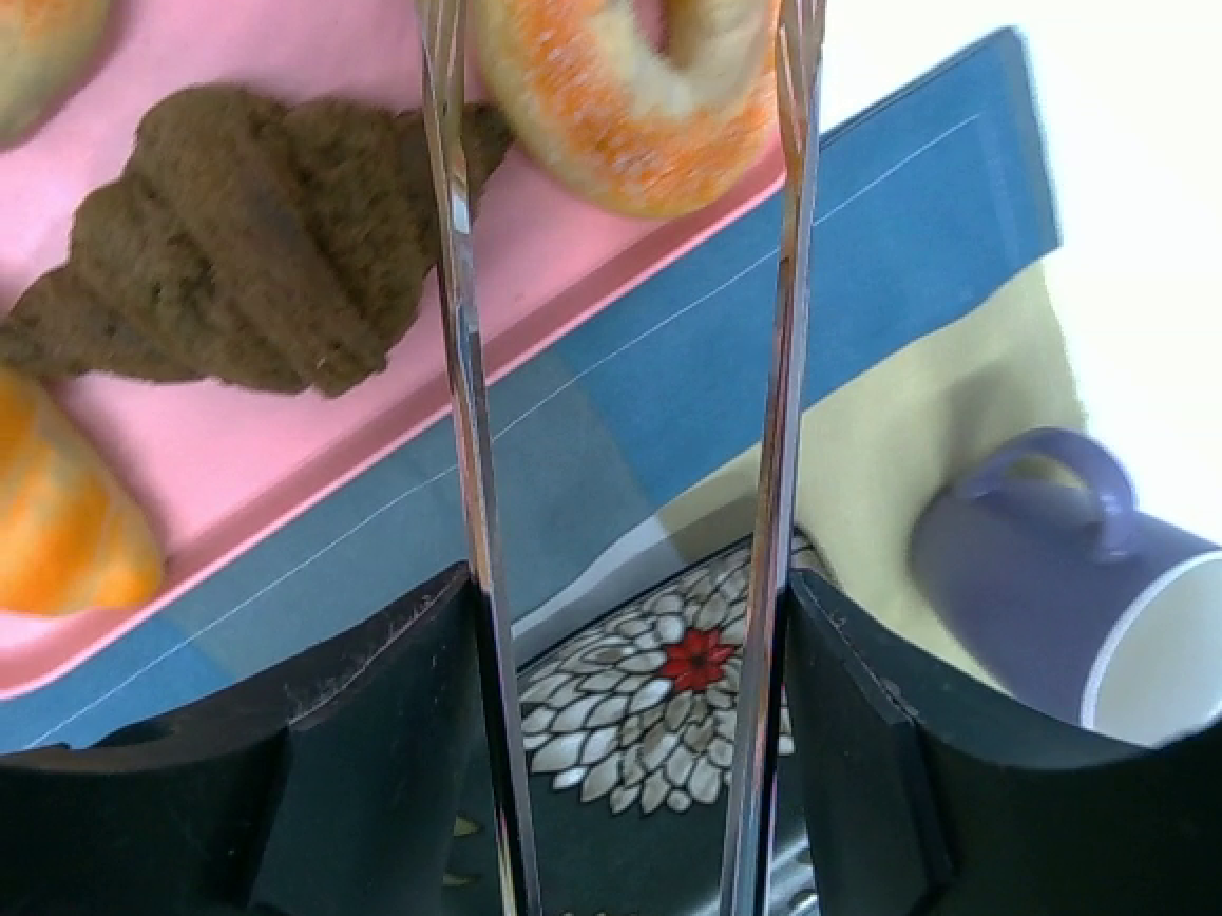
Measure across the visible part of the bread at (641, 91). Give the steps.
Real size ≈ 7.4 cm
Endpoints: (490, 91), (773, 91)
Apparent size = 773 - 490 = 283 px
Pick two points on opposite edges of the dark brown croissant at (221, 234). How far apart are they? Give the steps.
Real size ≈ 6.4 cm
Endpoints: (212, 377), (231, 84)
Apparent size = √((231 - 212)² + (377 - 84)²) = 294 px
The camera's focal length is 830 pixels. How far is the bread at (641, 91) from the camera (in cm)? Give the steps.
Depth = focal length · real size / apparent size = 830 · 7.4 / 283 = 21.7 cm
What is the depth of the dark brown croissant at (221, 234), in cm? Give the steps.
Depth = focal length · real size / apparent size = 830 · 6.4 / 294 = 18.1 cm
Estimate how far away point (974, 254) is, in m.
0.295
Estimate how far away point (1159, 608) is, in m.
0.294
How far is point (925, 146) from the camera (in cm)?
27.3
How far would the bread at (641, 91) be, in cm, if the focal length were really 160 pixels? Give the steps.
Depth = focal length · real size / apparent size = 160 · 7.4 / 283 = 4.2 cm
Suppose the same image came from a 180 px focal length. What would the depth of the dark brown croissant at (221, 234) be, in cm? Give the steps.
Depth = focal length · real size / apparent size = 180 · 6.4 / 294 = 3.9 cm
